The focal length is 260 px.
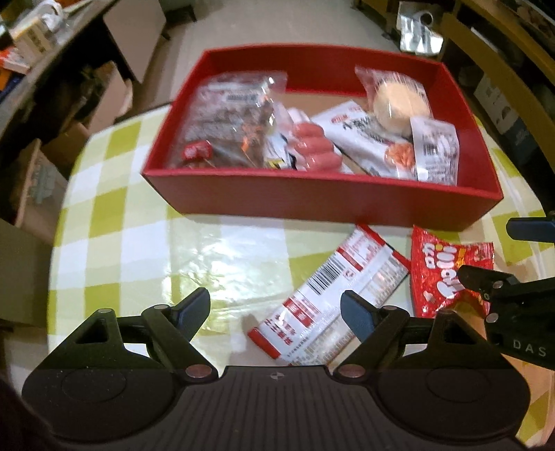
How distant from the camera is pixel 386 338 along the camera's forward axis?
7.6 centimetres

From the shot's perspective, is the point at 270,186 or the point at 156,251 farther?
the point at 156,251

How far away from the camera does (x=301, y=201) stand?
0.19 metres

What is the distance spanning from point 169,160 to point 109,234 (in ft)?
0.39

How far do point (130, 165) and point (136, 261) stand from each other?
0.12 m

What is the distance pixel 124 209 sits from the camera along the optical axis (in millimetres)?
243

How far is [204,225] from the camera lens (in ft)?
0.74

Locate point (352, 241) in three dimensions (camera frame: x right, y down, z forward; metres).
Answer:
(0.061, 0.005, 0.202)

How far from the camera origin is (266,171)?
6.35 inches

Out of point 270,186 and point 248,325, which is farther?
point 248,325

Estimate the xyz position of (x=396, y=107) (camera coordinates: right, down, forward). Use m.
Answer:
(0.105, -0.112, 0.190)

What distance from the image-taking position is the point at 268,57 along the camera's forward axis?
0.787ft

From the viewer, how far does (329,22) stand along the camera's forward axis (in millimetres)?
817

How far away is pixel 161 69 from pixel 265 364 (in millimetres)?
1031

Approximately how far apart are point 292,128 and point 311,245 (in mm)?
99

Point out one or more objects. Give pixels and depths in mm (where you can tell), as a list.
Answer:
- green-and-white checked cloth (114,215): 242 mm
- clear-wrapped round pale-yellow cake (399,104)
- barcode (326,275): 194 mm
- white printed packet (437,149): 184 mm
- shallow rectangular red cardboard box (312,201): 187 mm

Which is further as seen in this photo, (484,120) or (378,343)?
(484,120)

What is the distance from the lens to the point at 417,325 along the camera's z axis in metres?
0.08
